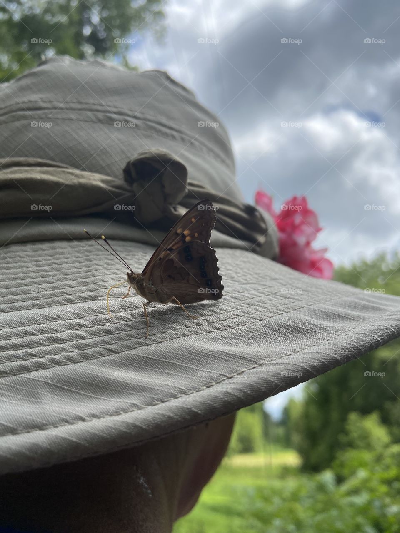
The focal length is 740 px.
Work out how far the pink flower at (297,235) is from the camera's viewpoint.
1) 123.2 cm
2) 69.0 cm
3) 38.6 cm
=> 3
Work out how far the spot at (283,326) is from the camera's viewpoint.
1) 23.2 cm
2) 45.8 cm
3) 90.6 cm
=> 1
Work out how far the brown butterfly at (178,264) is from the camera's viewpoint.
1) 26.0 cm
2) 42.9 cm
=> 1
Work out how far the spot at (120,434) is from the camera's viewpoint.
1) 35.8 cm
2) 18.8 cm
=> 2
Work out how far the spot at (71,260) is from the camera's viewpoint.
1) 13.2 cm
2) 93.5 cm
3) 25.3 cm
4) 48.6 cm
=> 3
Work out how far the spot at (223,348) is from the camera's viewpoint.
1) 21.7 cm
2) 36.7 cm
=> 1
